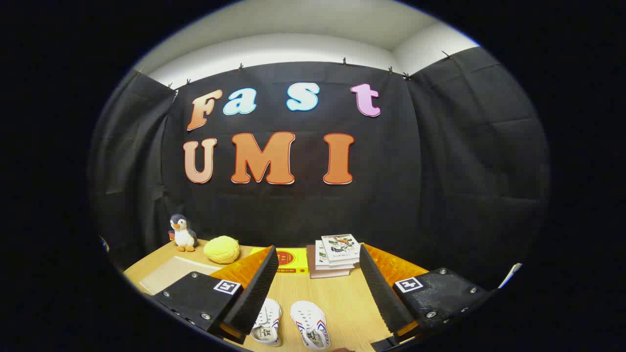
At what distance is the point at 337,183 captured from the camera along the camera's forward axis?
2.906 feet

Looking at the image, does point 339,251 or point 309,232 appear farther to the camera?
point 309,232

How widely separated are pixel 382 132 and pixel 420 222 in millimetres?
723

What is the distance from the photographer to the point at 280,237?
2.889 ft

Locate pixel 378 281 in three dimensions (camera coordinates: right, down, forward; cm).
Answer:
(4.0, 7.7, 8.3)

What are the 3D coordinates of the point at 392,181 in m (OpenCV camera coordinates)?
(0.450, -0.009, 0.904)

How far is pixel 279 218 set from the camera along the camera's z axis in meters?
0.875

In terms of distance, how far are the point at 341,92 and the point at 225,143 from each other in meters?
0.794

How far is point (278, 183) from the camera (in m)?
0.859

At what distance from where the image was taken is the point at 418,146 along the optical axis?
90.2 centimetres

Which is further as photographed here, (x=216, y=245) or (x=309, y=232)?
(x=309, y=232)

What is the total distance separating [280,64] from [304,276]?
1.413 meters

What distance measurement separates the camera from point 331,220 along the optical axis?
2.945 feet

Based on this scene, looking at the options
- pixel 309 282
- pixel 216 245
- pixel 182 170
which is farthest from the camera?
pixel 182 170

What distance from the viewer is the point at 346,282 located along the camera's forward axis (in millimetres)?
469

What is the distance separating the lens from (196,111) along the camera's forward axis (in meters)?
0.785

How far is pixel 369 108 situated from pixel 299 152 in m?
0.553

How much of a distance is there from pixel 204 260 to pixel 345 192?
856 mm

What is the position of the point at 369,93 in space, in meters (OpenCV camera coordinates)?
(0.340, -0.681, 0.873)

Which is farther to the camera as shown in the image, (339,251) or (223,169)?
(223,169)

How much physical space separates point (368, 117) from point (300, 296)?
1.068 meters

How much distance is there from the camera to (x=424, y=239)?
2.801 ft

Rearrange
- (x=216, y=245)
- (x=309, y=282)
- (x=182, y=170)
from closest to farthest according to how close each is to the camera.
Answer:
(x=309, y=282) → (x=216, y=245) → (x=182, y=170)
